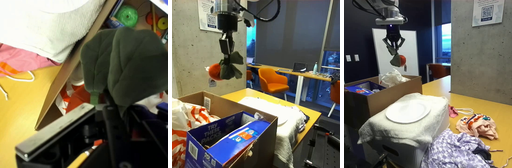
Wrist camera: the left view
Q: How far from the camera would you say the pink pouch located at <6, 58> is? Reply in plain English.
A: In camera coordinates, the pink pouch located at <6, 58> has a depth of 515 mm.
Q: If you measured from the camera, would the point at <25, 45> or the point at <59, 112> be closer? Reply in plain English.
A: Depth-wise, of the point at <25, 45> and the point at <59, 112>, the nearer is the point at <25, 45>.
Q: Distance between the point at <2, 134> and the pink pouch located at <6, 58> please
Reply in plain English.
A: The point at <2, 134> and the pink pouch located at <6, 58> are 350 mm apart.
Q: Which is the closer of the two, the point at <2, 134> or the point at <12, 79>? Reply in plain English.
A: Comparing the point at <2, 134> with the point at <12, 79>, the nearer to the camera is the point at <12, 79>.
Q: Between the point at <122, 18> and the point at <93, 161>, which is at greater depth? Reply in plain English.
A: Of the point at <122, 18> and the point at <93, 161>, the more remote from the camera is the point at <122, 18>.
